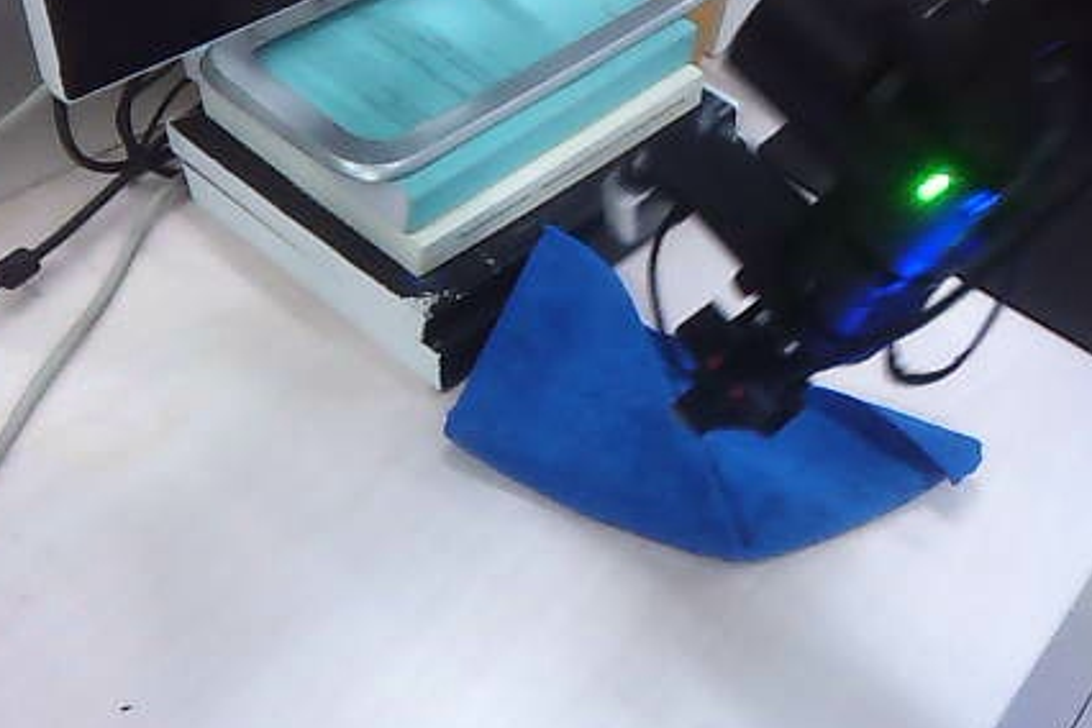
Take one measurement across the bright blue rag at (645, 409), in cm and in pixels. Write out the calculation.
Actual size ≈ 22.0 cm
Edge pixels: (492, 333), (866, 519)
Size in pixels = √((866 - 492)² + (519 - 333)²) = 418 px
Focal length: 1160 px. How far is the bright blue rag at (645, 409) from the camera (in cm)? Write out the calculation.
Depth = focal length × actual size / size in pixels = 1160 × 22.0 / 418 = 61.1 cm
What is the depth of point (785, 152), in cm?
81.1
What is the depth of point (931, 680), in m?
0.56
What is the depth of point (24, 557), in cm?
53.7
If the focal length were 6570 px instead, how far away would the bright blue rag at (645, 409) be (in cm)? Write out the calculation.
Depth = focal length × actual size / size in pixels = 6570 × 22.0 / 418 = 345.8 cm
